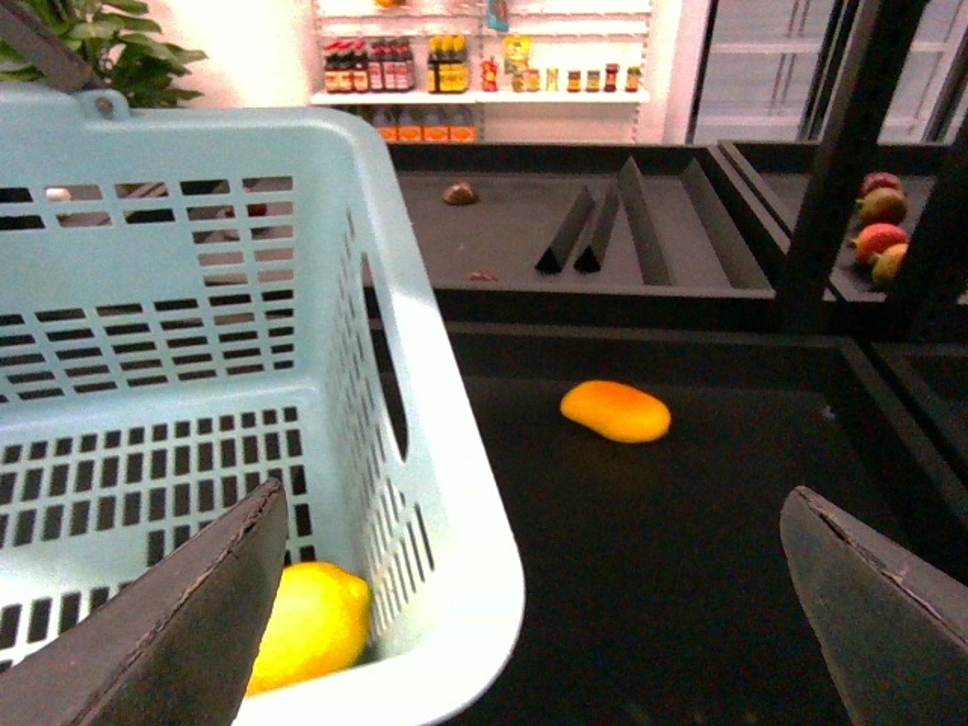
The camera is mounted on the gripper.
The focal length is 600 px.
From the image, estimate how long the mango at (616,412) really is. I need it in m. 0.121m end to end.
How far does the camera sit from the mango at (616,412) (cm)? Approximately 66.7cm.
